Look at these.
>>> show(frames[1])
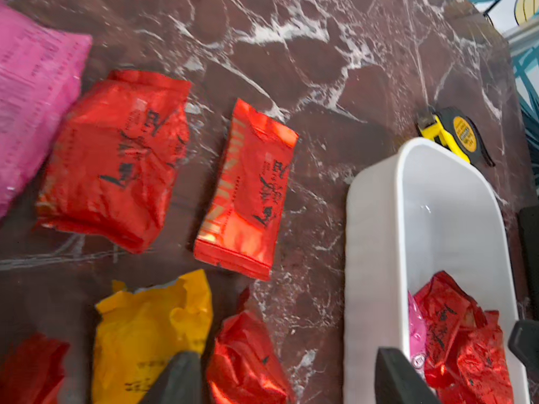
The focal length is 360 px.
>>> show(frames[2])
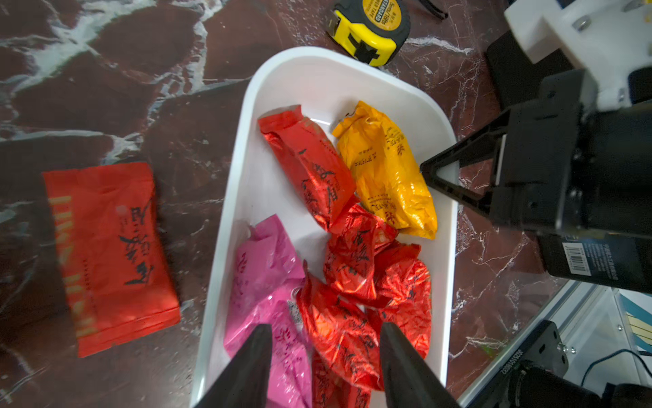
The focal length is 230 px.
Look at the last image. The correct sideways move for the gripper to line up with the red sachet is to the left.
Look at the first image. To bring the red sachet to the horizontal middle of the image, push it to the right.
